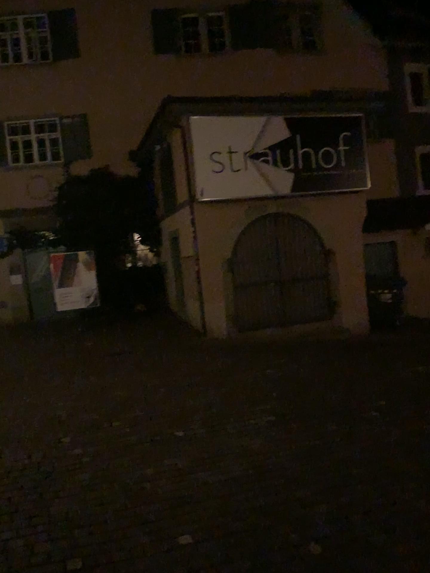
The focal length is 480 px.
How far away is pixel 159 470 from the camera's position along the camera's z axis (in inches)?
142

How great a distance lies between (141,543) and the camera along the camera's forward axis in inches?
105

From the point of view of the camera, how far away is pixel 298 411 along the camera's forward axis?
16.1ft

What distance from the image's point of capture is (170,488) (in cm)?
332

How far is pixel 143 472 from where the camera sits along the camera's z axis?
3.59 meters

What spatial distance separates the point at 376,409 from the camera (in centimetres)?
490

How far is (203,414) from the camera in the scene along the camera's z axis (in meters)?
4.89

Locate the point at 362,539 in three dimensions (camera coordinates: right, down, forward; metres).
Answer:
(0.83, 1.44, 2.65)

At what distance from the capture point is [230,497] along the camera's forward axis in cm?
317

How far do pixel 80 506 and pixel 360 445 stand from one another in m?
2.29

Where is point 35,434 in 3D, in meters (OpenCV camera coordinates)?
(-1.66, 1.43, 4.42)

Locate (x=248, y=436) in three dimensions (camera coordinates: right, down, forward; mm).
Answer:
(310, 1400, 4258)

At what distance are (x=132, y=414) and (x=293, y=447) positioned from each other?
1792mm

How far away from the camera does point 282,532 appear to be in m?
2.74
